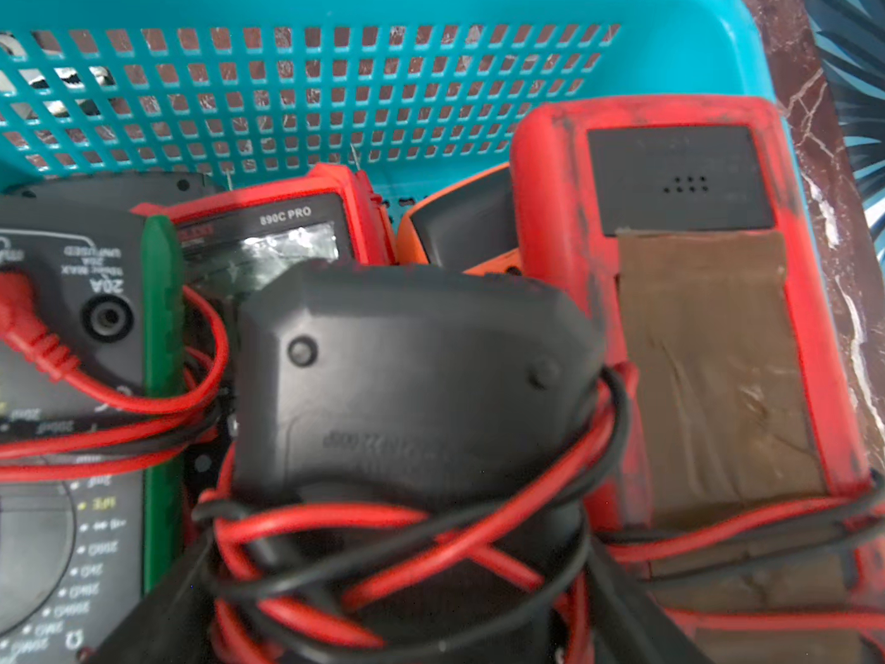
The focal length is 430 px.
Q: Estimate the left/right move needed to align the gripper with the basket among red meters at [701, 320]. Tell me briefly.
A: About 87 millimetres right.
Q: Project the fingertip-to-basket among red meters at [701, 320] vector onto the approach axis: how long is it? Tell me briefly.
A: 45 millimetres ahead.
Q: What's the vertical misalignment between the gripper heading and the basket among red meters at [701, 320], seen in the wrist cam? Answer in a sentence.
A: Moving 29 millimetres up aligns it.
